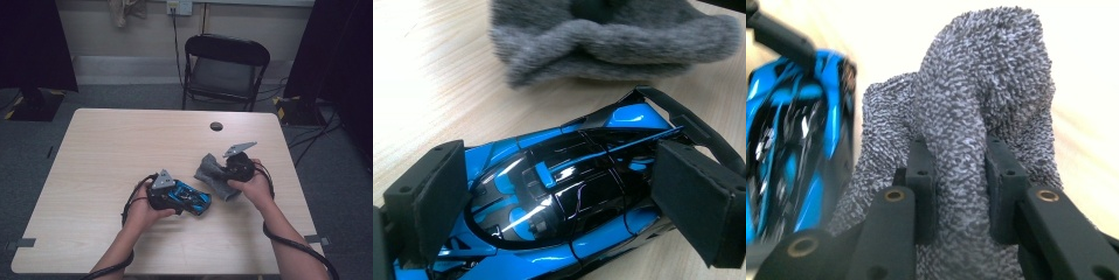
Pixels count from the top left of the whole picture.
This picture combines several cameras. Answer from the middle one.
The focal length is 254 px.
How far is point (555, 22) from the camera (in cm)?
15.4
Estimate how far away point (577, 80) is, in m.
0.20
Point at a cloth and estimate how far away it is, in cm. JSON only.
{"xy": [614, 40], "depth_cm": 14.5}
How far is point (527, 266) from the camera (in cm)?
8.6
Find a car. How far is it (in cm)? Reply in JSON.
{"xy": [550, 199], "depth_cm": 9.7}
